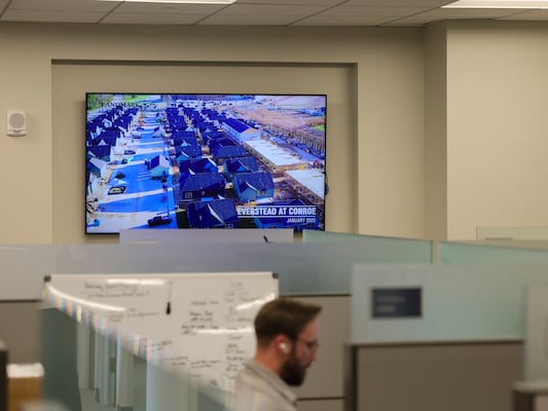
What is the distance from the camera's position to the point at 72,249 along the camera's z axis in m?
4.72

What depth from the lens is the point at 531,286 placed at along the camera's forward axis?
8.41ft

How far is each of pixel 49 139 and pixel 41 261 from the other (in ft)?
12.9

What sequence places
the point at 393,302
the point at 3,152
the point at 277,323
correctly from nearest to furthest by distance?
1. the point at 393,302
2. the point at 277,323
3. the point at 3,152

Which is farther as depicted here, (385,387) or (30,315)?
(30,315)

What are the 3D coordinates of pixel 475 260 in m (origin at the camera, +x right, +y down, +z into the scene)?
(0.81, 0.22, 4.14)

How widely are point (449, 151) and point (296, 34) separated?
1645mm

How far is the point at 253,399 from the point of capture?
10.4 ft

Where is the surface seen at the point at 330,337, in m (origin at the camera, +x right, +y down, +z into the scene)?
(0.26, 0.60, 4.72)

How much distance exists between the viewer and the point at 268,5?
25.2ft

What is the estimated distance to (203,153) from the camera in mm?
8753

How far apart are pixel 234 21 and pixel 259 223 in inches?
68.0

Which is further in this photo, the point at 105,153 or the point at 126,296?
the point at 105,153

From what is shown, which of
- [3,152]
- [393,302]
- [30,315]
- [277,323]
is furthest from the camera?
[3,152]

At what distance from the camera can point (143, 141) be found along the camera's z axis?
340 inches

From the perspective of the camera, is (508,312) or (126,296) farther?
(126,296)

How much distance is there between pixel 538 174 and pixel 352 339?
6.52 meters

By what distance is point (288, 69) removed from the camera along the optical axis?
8.99 metres

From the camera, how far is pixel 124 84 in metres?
8.70

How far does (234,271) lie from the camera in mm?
4784

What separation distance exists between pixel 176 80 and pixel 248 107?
0.66m

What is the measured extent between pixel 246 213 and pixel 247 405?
18.6 ft

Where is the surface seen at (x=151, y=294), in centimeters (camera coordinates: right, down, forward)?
(-53, 39, 450)
